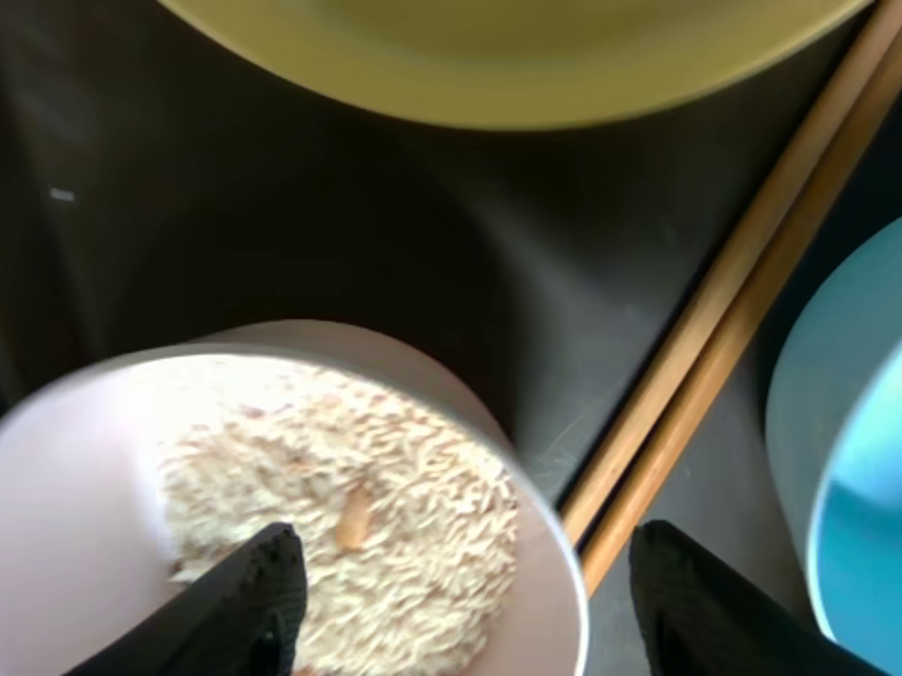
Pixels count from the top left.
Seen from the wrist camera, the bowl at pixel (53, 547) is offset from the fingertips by 7.8 cm left.
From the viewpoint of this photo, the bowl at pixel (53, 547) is 11.7 cm away.
